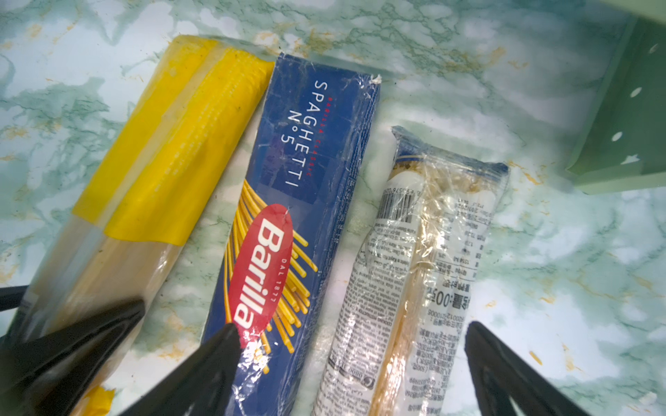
Q: Distance from camera: which is greater, the point at (605, 184) or the point at (557, 81)?
A: point at (557, 81)
Q: Camera-to-point at (362, 272) range? In inches, please.
A: 5.9
Q: How far away from the viewer does the point at (321, 204) sit? In inches, please.
A: 5.9
Q: Checking: how far is the point at (550, 212) from my camera right now? In inches, please.
A: 6.7
Q: Compute the depth of the point at (535, 334) in camera coordinates. In inches, please.
A: 6.5
